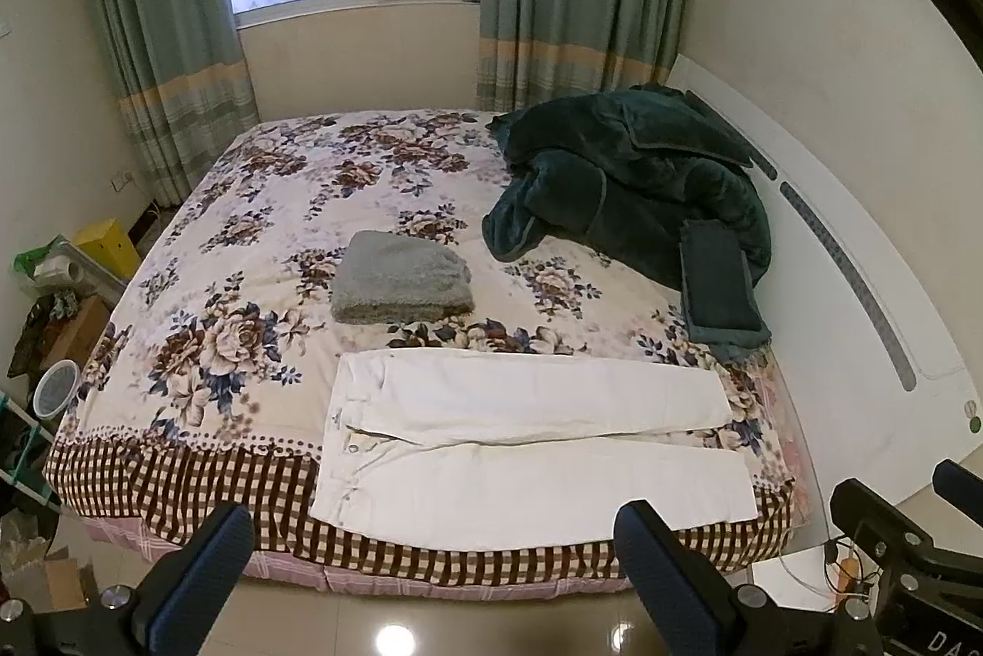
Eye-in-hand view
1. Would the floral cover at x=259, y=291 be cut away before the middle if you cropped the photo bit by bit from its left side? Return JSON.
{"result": "yes"}
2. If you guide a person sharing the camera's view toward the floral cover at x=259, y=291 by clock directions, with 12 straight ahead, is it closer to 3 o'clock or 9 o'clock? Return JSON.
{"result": "9 o'clock"}
